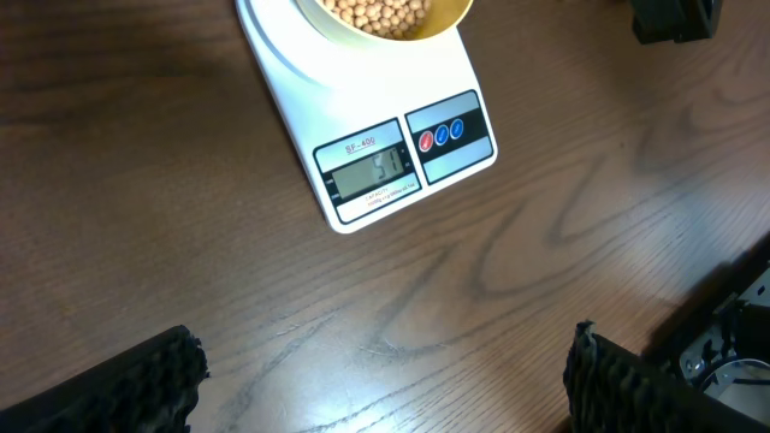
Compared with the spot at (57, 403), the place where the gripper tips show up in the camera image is higher.
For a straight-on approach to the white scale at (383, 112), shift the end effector 4 mm left and 17 mm up.
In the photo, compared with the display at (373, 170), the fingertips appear lower.
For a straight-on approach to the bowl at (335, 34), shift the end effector 30 mm left and 68 mm up.
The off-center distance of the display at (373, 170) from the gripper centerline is 10 mm left.
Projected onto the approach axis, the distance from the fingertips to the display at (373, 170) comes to 191 mm.
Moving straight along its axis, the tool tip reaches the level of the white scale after 208 mm.
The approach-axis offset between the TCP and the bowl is 174 mm.
